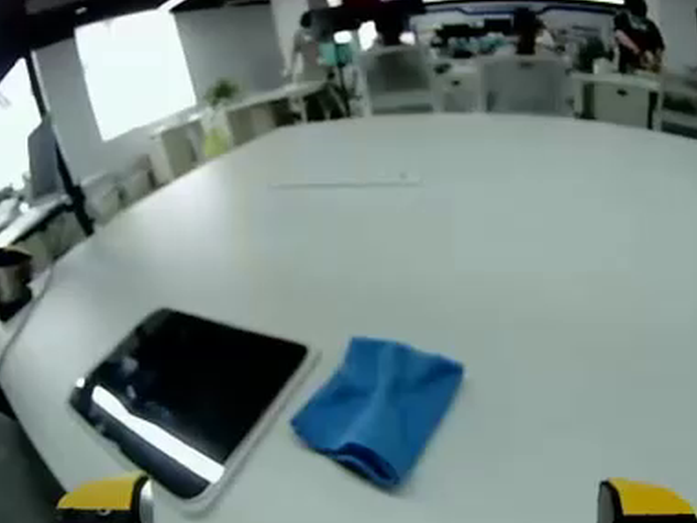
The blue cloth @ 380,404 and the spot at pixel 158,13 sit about 6.6 metres from each other.
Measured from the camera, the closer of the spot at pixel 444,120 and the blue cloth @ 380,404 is the blue cloth @ 380,404.
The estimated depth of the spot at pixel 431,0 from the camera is 4.5 metres.
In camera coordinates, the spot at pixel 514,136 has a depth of 0.8 metres.
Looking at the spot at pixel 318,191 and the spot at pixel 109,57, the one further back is the spot at pixel 109,57.
